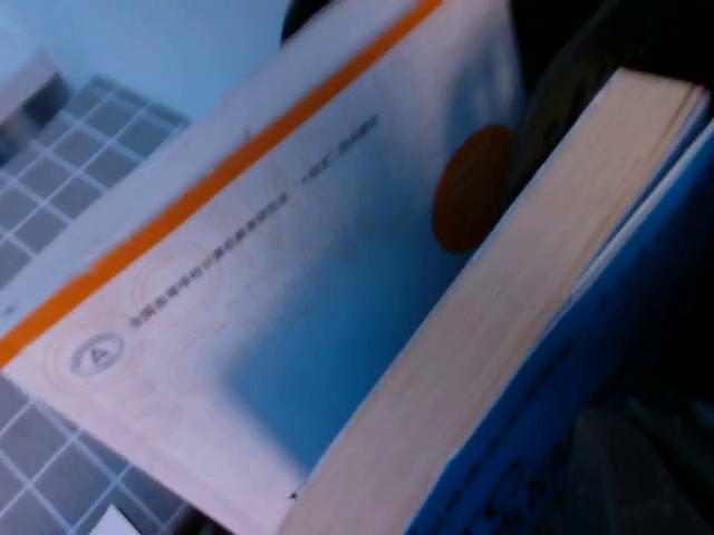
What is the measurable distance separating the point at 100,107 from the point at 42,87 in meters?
0.080

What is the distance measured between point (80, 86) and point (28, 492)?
38.3cm

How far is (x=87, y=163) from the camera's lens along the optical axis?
588 millimetres

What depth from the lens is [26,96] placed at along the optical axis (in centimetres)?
65.0

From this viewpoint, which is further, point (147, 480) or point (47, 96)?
point (47, 96)

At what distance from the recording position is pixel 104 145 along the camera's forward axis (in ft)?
1.955

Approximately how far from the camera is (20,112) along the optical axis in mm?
643

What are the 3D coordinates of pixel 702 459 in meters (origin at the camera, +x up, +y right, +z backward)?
(-0.025, 0.049, -0.096)

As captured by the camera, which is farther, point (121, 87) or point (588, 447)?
point (121, 87)

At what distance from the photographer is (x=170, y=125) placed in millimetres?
594

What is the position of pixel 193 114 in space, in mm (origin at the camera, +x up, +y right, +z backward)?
(149, -143, -604)

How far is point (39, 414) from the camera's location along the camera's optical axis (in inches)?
18.41

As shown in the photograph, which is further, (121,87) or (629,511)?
(121,87)

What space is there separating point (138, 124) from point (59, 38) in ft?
0.503

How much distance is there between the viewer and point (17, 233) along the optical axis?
55.9 centimetres

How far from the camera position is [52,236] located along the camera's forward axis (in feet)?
1.806

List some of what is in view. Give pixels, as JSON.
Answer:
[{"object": "cream-edged blue book", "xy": [502, 323]}]
